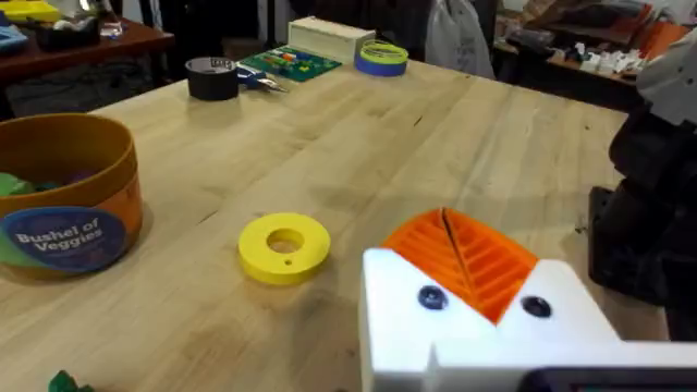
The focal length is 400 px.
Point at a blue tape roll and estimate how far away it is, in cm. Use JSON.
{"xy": [380, 69], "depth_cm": 85.7}
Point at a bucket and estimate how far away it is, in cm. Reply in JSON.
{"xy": [65, 196], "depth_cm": 29.4}
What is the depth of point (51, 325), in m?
0.310
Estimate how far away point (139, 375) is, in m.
0.284
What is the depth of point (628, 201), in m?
0.412
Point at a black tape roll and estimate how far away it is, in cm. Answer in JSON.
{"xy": [212, 80], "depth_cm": 65.6}
